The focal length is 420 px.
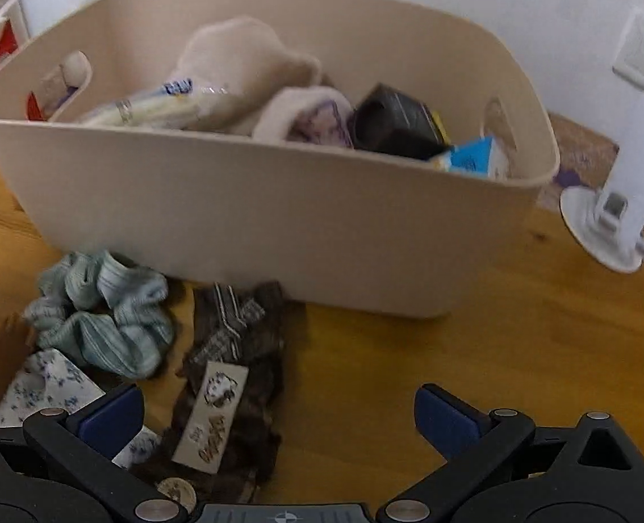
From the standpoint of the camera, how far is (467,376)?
8.47 inches

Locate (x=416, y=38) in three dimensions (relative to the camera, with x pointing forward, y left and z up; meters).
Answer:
(0.273, -0.072, 0.163)

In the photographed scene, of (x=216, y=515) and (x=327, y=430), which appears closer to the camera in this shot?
(x=216, y=515)

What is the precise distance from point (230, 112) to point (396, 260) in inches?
5.54

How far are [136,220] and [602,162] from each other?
445 millimetres

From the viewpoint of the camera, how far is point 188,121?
0.763 feet

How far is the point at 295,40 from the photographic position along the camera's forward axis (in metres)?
0.28

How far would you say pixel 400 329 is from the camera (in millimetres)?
227

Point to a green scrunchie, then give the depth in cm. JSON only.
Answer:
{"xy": [107, 314], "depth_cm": 19.1}

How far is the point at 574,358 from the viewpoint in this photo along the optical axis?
0.23m

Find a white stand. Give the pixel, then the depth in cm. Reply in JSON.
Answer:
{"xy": [629, 197], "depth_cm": 25.7}

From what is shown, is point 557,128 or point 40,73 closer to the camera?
point 40,73

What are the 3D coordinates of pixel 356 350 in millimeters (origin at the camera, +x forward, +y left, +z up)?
(219, -19, -46)

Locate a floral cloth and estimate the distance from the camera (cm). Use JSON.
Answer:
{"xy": [47, 385], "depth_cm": 14.9}

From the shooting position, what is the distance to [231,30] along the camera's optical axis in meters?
0.23

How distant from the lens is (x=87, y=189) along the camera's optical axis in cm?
15.8

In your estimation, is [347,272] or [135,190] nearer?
[135,190]

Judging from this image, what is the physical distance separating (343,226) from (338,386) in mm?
84

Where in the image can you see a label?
[231, 379]

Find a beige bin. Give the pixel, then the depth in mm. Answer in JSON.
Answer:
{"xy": [266, 220], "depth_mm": 170}

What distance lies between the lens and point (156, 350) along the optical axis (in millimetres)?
188

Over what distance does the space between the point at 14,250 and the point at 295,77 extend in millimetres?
222
